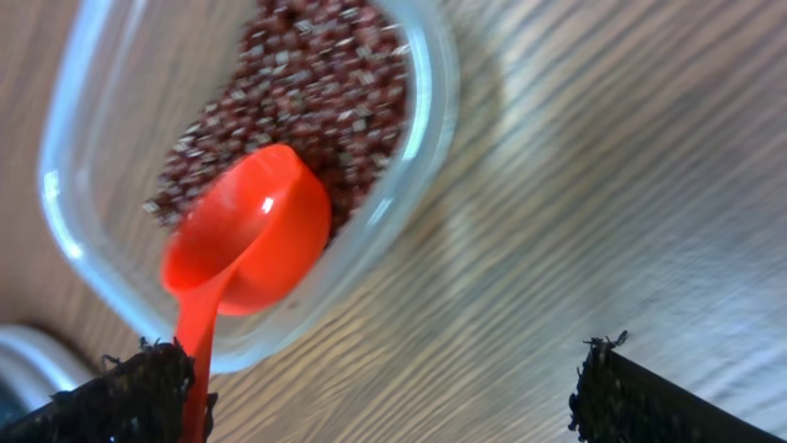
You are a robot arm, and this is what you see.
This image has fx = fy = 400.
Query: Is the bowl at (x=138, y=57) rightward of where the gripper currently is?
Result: no
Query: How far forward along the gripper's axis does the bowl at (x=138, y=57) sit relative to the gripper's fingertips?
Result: 15.9 cm
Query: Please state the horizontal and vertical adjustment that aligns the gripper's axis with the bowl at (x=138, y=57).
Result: 13.8 cm to the left, 6.2 cm up
